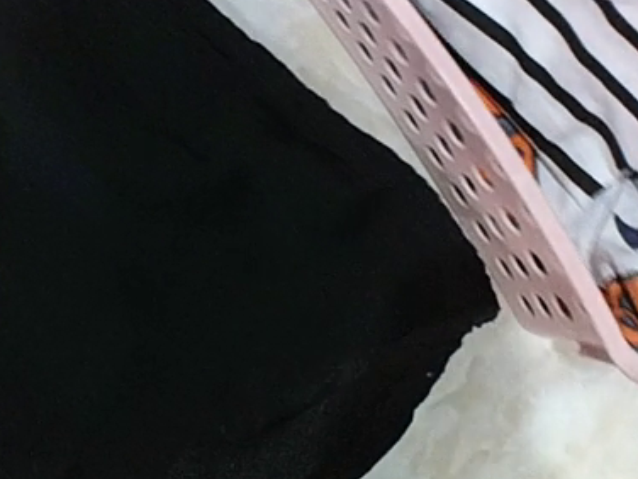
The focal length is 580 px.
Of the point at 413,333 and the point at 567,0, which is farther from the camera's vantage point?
the point at 413,333

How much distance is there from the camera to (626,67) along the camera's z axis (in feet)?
0.451

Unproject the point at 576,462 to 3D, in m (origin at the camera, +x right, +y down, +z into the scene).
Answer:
(0.105, 0.089, 0.206)

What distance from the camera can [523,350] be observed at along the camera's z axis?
0.211 m

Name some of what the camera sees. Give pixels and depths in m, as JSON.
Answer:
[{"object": "trousers", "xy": [36, 235], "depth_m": 0.207}]

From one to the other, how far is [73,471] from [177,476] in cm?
4.1

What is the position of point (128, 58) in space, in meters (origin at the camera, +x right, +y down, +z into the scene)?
(-0.076, -0.074, 0.218)

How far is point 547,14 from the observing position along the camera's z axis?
0.149 m

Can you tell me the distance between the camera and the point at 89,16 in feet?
0.722

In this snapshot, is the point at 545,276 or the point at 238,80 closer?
the point at 545,276

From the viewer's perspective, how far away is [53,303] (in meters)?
0.204

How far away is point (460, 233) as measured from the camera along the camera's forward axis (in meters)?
0.210

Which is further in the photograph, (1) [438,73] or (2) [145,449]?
(2) [145,449]

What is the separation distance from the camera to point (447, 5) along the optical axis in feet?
0.545

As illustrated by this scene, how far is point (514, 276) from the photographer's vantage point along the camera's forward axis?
0.604 feet

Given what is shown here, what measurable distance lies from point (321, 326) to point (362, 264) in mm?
27

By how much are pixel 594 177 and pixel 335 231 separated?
0.093 metres

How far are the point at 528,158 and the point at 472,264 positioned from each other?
44mm
